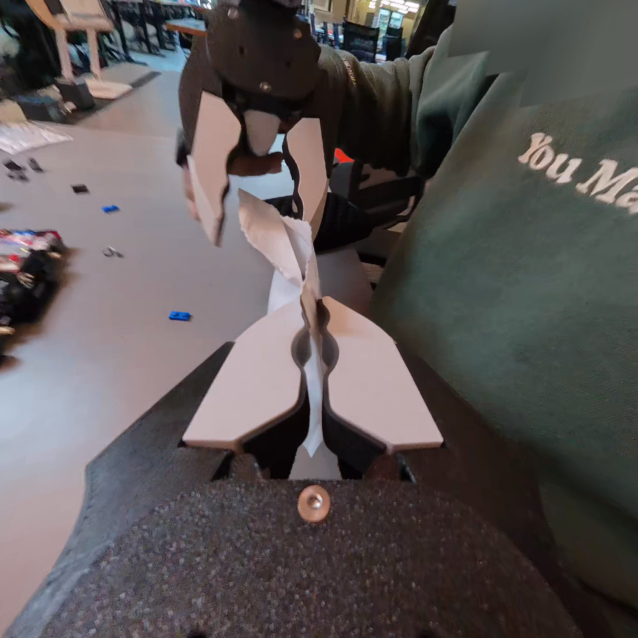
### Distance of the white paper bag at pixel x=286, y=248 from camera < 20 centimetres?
yes

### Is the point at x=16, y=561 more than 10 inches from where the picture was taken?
no

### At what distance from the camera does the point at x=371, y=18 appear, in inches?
183.5 inches from the camera.

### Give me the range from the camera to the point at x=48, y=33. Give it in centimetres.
Looks like 261.7 centimetres.

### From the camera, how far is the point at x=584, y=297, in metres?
It's roughly 0.125 metres from the lens.

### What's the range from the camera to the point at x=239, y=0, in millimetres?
The camera is 168 millimetres from the point at x=239, y=0.

